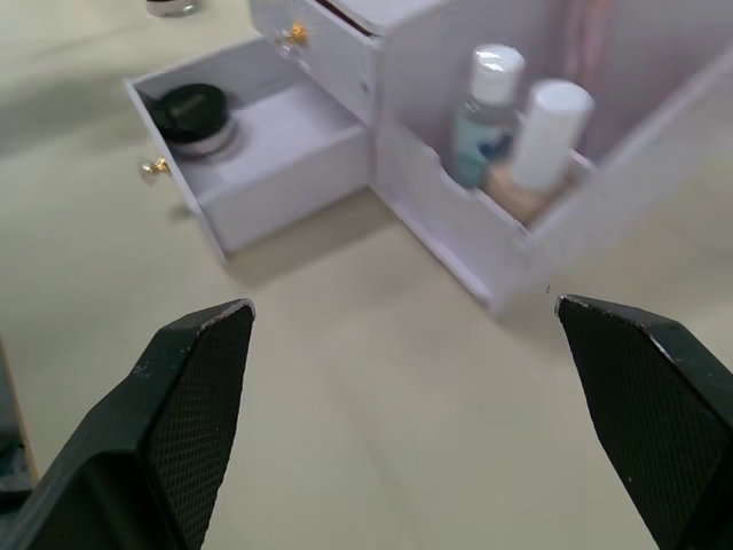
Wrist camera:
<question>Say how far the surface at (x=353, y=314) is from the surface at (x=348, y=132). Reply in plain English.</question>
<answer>Taking depth into account, the surface at (x=353, y=314) and the surface at (x=348, y=132) are 11.0 cm apart.</answer>
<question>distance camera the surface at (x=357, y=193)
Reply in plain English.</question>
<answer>The distance between the lens and the surface at (x=357, y=193) is 32.2 cm.</answer>
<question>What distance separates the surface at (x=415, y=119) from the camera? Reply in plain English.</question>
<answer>The distance between the lens and the surface at (x=415, y=119) is 27.3 cm.</answer>
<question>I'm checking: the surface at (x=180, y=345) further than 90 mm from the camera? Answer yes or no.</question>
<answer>No.</answer>
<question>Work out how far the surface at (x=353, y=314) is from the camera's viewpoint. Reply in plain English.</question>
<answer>Relative to the camera, the surface at (x=353, y=314) sits at a depth of 26.2 cm.</answer>
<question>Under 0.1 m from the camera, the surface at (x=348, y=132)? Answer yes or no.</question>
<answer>No.</answer>
